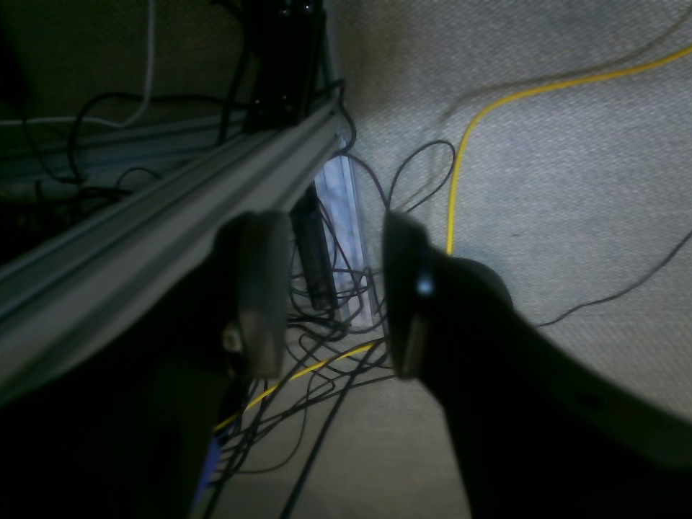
<question>If I'm looking through this camera, how far away is the spot at pixel (410, 169), in centimeters? Roughly is fine. Tell me briefly.</question>
<answer>The spot at pixel (410, 169) sits about 65 centimetres away.</answer>
<question>So how far away from us is the spot at pixel (397, 121) in this picture, in centimeters? Roughly is fine. Tell me briefly.</question>
<answer>61 centimetres from the camera.</answer>
<question>The spot at pixel (330, 497) — depth, in centimeters? Roughly is fine. Tell me briefly.</question>
<answer>Roughly 113 centimetres from the viewpoint.</answer>
<question>When you look at this picture and think about how far things are from the camera, which would you say is nearer, the spot at pixel (146, 254) or the spot at pixel (360, 419)? Tell me briefly.</question>
<answer>I'd say the spot at pixel (146, 254).</answer>
